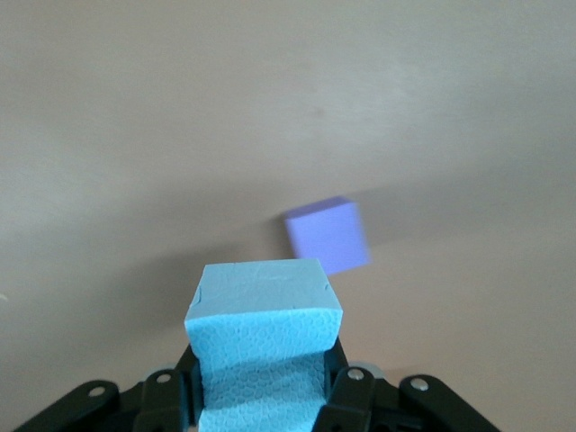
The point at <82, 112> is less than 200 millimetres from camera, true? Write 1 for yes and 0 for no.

0

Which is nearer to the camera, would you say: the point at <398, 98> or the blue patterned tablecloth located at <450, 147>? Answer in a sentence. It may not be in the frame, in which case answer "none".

none

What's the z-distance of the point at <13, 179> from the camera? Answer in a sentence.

The distance between the lens and the point at <13, 179> is 339 millimetres.

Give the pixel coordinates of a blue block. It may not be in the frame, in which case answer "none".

<263, 337>

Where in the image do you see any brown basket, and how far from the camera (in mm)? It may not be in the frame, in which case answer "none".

none

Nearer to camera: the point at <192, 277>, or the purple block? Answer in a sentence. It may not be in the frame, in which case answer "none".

The point at <192, 277> and the purple block differ in depth, and the closer of them is the purple block.

